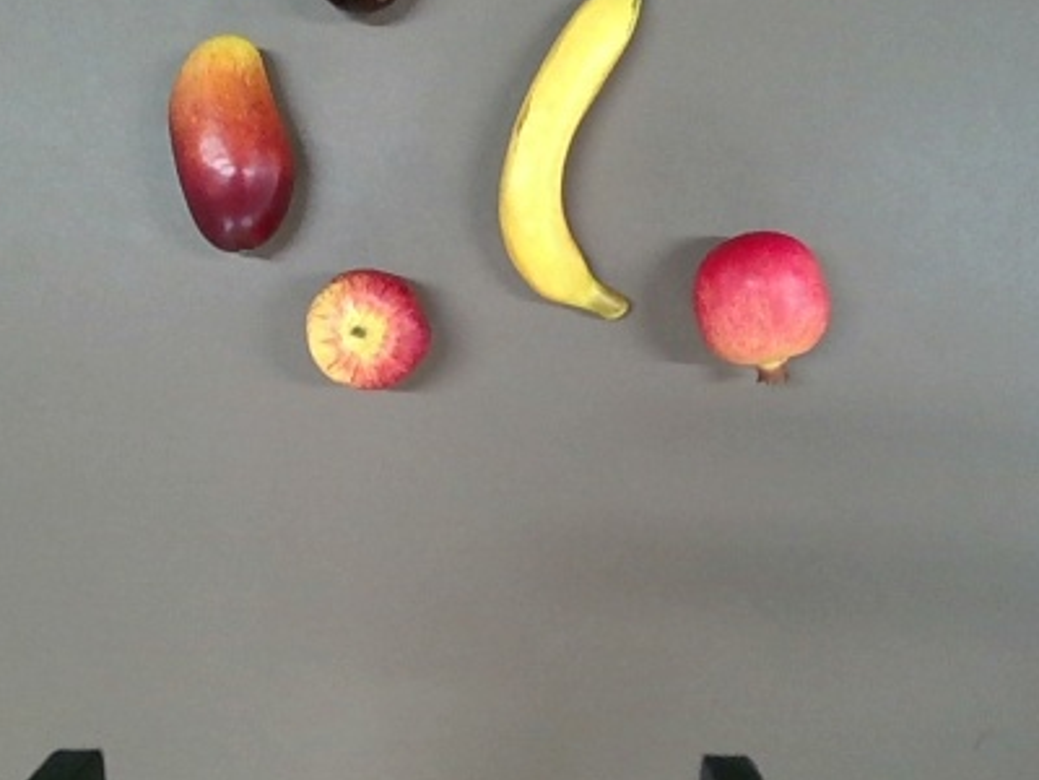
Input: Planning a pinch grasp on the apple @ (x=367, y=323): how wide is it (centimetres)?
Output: 7.0 centimetres
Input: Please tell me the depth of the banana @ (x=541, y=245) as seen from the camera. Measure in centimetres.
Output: 58.7 centimetres
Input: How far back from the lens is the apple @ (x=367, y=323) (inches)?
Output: 22.6 inches
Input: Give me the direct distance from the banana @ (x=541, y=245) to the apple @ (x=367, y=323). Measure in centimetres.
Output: 11.1 centimetres
